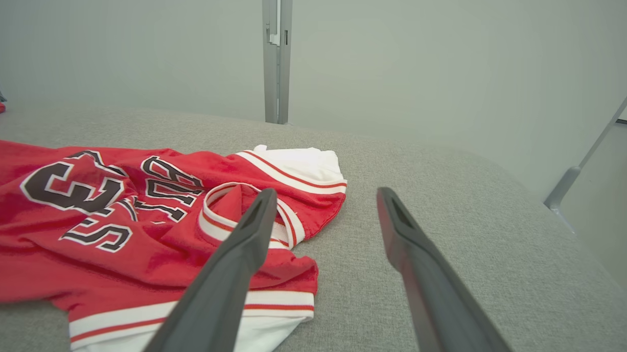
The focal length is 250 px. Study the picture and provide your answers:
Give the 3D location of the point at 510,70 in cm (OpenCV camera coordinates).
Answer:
(49.3, -26.5, 60.7)

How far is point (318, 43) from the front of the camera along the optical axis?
23.91 inches

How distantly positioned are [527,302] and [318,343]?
0.19 metres

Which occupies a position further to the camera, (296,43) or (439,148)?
(296,43)

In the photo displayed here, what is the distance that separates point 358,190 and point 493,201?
18.7 centimetres

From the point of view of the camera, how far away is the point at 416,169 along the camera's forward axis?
0.36 metres

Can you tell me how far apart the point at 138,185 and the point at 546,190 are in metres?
1.11

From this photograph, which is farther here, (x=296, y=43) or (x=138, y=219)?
(x=296, y=43)

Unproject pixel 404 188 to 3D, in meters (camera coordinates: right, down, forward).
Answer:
(0.117, 0.016, 0.322)

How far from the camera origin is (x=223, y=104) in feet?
2.31

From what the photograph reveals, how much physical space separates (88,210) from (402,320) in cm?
27.1

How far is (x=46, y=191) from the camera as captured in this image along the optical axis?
0.20 meters

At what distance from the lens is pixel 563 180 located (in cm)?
78.4

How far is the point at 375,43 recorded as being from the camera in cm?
59.6

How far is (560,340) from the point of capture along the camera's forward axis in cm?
18.8

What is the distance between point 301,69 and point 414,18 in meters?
0.29

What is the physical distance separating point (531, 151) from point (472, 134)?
0.21 m

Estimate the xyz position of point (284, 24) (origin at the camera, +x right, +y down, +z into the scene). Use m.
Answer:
(-0.069, -0.360, 0.588)

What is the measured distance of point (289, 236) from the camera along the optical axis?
8.72 inches

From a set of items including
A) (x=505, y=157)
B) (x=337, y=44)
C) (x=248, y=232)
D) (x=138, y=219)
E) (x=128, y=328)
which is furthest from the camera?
(x=505, y=157)

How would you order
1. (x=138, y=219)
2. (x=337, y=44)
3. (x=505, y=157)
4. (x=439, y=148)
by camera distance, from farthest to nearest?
(x=505, y=157)
(x=337, y=44)
(x=439, y=148)
(x=138, y=219)

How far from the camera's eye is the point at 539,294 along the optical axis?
0.22 meters

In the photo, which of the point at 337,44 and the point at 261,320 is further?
the point at 337,44
